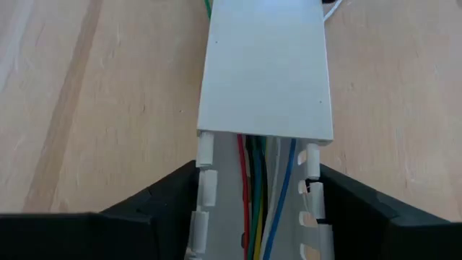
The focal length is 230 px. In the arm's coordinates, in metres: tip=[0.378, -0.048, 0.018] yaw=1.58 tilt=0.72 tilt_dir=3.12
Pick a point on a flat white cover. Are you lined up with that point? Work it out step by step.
Flat white cover: pixel (266, 65)
Going straight down, the gripper lands at: (254, 173)
Error right in the picture ≈ 0.003 m
Error up in the picture ≈ 0.040 m
Picture right, in the arm's axes = (cos(yaw), sin(yaw)) = (cos(1.58), sin(1.58)) = (-0.009, 1.000)
Picture up, in the arm's axes = (-sin(yaw), cos(yaw)) = (-1.000, -0.009)
Move = error right × picture right + error up × picture up = 0.003 × (-0.009, 1.000) + 0.040 × (-1.000, -0.009) = (-0.040, 0.003) m
New position = tip + move = (0.378, -0.048) + (-0.040, 0.003) = (0.338, -0.045) m
Distance to move = √((-0.040)² + 0.003²) = 0.040 m
Lined up (within 0.02 m)? 0.040 ≥ 0.02, so no
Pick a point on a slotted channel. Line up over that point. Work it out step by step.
Slotted channel: pixel (253, 217)
Going straight down, the gripper lands at: (254, 173)
Error right in the picture ≈ -0.001 m
Error up in the picture ≈ -0.019 m
Picture right, in the arm's axes = (cos(yaw), sin(yaw)) = (cos(1.58), sin(1.58)) = (-0.009, 1.000)
Picture up, in the arm's axes = (-sin(yaw), cos(yaw)) = (-1.000, -0.009)
Move = error right × picture right + error up × picture up = -0.001 × (-0.009, 1.000) + (-0.019) × (-1.000, -0.009) = (0.019, -0.001) m
New position = tip + move = (0.378, -0.048) + (0.019, -0.001) = (0.397, -0.049) m
Distance to move = √(0.019² + (-0.001)²) = 0.019 m
Lined up to begin with (within 0.02 m)? 0.019 < 0.02, so yes
